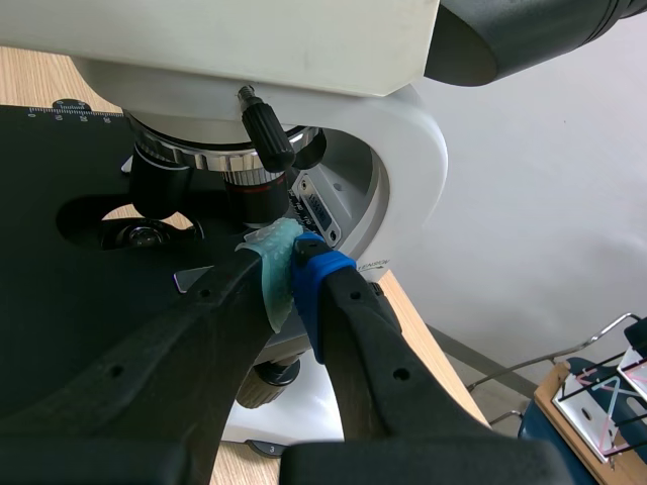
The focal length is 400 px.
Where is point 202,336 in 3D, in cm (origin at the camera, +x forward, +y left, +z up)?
(8.3, 2.7, -2.0)

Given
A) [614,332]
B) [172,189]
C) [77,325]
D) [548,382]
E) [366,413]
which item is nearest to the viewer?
[366,413]

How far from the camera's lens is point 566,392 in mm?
959

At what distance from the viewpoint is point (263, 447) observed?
0.288 meters

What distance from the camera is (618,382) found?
0.863 metres

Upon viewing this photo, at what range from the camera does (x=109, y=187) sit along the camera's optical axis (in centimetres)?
17.0

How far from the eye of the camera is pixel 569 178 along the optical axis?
105.0cm

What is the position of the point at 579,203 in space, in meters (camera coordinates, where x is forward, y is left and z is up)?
(1.069, -0.682, 0.101)

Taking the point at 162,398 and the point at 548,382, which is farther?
the point at 548,382

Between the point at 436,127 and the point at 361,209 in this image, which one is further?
the point at 361,209

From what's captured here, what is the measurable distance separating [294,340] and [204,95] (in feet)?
0.358

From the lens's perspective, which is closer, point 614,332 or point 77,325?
point 77,325

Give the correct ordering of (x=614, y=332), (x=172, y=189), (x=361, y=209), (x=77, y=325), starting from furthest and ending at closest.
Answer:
(x=614, y=332), (x=361, y=209), (x=172, y=189), (x=77, y=325)

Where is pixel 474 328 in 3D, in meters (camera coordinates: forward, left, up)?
(1.422, -0.522, -0.320)

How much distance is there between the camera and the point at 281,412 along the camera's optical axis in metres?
0.279

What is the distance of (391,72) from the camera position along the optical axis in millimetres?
113

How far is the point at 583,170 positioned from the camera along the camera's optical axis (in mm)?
1025

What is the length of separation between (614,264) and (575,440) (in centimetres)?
49.7

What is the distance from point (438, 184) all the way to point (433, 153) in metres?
0.027

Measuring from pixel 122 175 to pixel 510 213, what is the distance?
3.837 feet

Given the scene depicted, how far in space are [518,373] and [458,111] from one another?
926mm

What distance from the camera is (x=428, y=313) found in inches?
57.60

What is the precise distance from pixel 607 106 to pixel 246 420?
3.539 ft
